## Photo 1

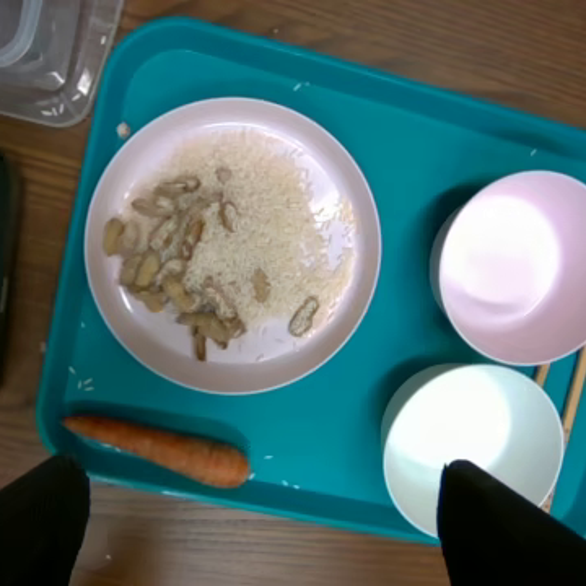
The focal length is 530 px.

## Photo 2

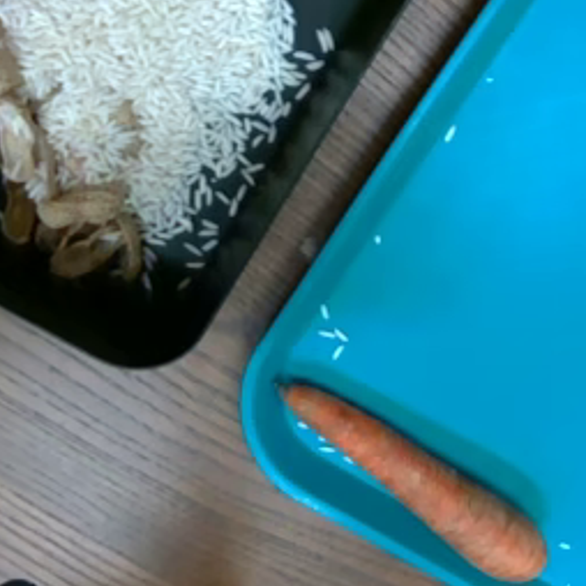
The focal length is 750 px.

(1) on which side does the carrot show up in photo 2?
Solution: right
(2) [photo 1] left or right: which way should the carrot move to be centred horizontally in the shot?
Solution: right
